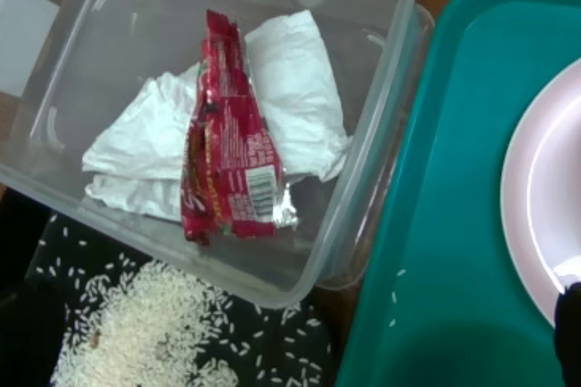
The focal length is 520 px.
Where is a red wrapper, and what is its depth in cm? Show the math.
Pixel: (232, 183)
Edges: (207, 15), (239, 235)
Size in the image = √((239 − 207)² + (235 − 15)²) = 222 px
Actual size ≈ 12.8 cm
Distance from the camera = focal length × actual size / size in the image = 520 × 12.8 / 222 = 30.0 cm
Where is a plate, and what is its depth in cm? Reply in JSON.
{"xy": [567, 249], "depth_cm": 27.4}
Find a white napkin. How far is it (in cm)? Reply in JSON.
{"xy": [137, 153], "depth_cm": 31.7}
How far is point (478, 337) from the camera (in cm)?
28.4
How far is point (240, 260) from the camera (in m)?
0.279
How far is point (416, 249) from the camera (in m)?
0.306
